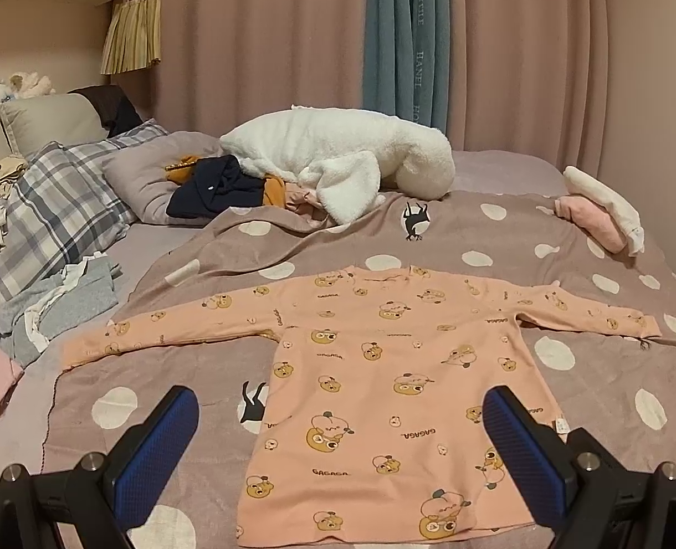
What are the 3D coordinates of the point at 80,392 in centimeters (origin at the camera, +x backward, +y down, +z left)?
(-32.5, 14.7, 33.5)

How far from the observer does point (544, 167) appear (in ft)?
3.906

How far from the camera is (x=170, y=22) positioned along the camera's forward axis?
1113 mm

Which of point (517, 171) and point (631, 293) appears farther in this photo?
point (517, 171)

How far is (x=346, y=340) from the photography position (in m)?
0.428

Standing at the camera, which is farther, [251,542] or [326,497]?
[326,497]

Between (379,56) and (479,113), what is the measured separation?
0.504 meters

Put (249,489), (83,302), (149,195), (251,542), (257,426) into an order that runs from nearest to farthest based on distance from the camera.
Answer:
(251,542) < (249,489) < (257,426) < (83,302) < (149,195)

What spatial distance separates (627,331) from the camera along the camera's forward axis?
412mm

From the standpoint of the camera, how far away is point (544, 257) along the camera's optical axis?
641 millimetres

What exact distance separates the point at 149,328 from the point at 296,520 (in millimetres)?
352

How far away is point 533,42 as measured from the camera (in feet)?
3.622

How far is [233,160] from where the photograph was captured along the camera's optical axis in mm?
796

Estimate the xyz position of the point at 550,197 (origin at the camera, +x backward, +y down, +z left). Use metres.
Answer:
(-0.861, -0.240, -0.637)

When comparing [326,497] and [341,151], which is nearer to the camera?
[326,497]

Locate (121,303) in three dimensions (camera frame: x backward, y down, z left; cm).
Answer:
(-51.2, 4.7, 38.4)

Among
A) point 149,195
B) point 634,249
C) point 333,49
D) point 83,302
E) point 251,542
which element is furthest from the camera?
point 333,49

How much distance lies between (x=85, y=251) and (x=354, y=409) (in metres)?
0.673

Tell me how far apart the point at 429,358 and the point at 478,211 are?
18.90 inches

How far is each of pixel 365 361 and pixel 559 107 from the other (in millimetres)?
1641

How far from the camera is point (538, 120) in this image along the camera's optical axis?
4.257 ft

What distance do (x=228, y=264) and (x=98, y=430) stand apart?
378mm

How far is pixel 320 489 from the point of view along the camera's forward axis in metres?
0.245
